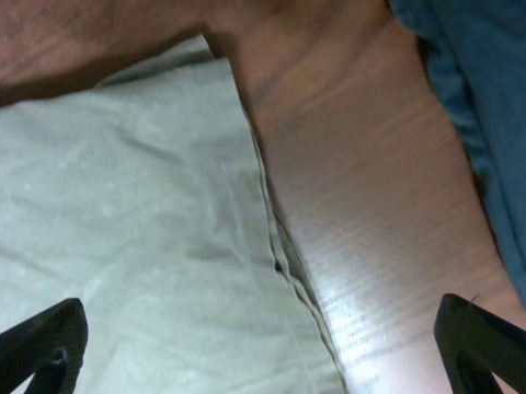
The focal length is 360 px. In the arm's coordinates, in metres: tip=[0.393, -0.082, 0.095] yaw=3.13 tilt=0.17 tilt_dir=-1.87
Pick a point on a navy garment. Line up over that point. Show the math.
Navy garment: at (517, 53)
Spot straight below the gripper: (249, 208)
Offset right in the picture ≈ 0.131 m
Offset up in the picture ≈ 0.082 m
Picture right, in the arm's axes = (cos(yaw), sin(yaw)) = (cos(3.13), sin(3.13)) = (-1.000, 0.012)
Picture up, in the arm's axes = (-sin(yaw), cos(yaw)) = (-0.012, -1.000)
Move = offset right · picture right + offset up · picture up = 0.131 · (-1.000, 0.012) + 0.082 · (-0.012, -1.000) = (-0.132, -0.080) m
Goal = tip + move = (0.393, -0.082) + (-0.132, -0.080) = (0.261, -0.162) m
Distance to move = √((-0.132)² + (-0.080)²) = 0.154 m
Already lined up (within 0.02 m)? 0.154 ≥ 0.02, so no
